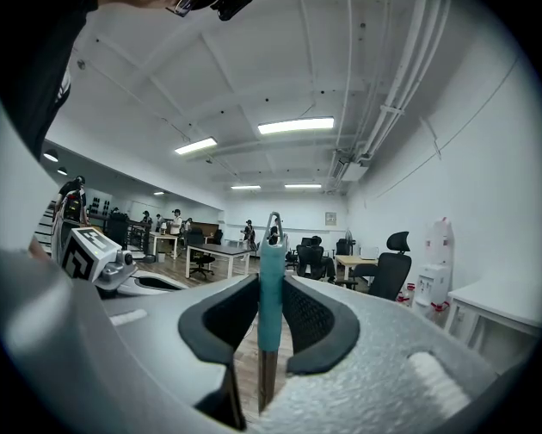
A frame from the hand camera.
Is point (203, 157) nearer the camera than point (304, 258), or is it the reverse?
point (304, 258)
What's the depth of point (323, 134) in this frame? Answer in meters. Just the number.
2.46
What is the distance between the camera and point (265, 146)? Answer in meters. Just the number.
3.09
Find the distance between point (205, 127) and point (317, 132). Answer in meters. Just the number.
2.67
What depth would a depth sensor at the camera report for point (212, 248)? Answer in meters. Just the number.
2.46
